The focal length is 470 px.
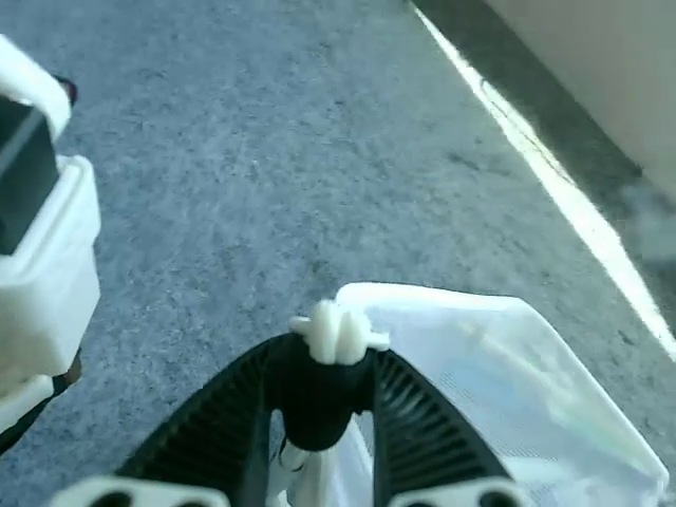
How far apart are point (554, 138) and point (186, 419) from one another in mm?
472

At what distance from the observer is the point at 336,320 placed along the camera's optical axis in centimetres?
11.5

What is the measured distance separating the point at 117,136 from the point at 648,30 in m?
0.491

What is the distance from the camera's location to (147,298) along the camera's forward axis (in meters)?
0.248

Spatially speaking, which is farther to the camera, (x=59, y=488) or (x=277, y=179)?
(x=277, y=179)

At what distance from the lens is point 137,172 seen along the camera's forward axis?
0.293 metres

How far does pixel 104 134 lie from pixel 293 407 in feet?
0.854

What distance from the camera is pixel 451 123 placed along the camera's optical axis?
43.5 cm

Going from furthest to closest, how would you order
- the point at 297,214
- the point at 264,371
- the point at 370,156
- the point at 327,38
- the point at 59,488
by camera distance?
the point at 327,38 > the point at 370,156 > the point at 297,214 > the point at 59,488 > the point at 264,371

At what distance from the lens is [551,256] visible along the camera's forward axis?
370mm

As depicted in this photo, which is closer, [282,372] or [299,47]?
[282,372]

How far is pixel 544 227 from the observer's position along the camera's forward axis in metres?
0.388

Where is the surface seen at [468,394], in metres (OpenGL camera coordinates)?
(0.063, -0.075, -0.255)

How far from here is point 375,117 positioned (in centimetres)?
40.3

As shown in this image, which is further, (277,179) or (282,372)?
(277,179)

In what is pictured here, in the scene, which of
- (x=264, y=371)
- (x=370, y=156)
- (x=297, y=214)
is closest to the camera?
(x=264, y=371)

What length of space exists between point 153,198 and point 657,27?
485 millimetres

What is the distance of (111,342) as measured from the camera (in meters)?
0.229

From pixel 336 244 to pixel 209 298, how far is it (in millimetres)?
89

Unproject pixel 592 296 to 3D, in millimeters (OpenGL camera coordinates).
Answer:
(180, -31, -358)

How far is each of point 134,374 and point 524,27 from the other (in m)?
0.584

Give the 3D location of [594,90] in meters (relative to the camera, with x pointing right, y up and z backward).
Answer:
(0.267, 0.180, -0.525)

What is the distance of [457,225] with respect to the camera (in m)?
0.357
